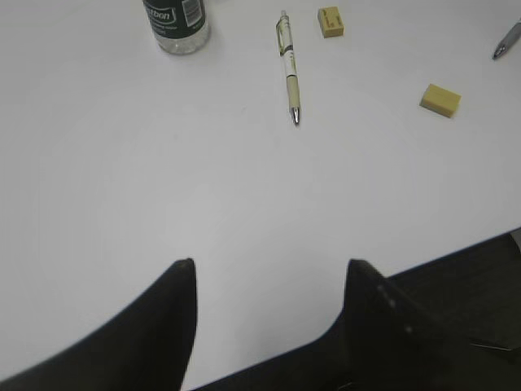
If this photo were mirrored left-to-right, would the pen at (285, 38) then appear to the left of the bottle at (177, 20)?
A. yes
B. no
A. yes
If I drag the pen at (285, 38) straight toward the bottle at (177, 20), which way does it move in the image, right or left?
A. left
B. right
A. left
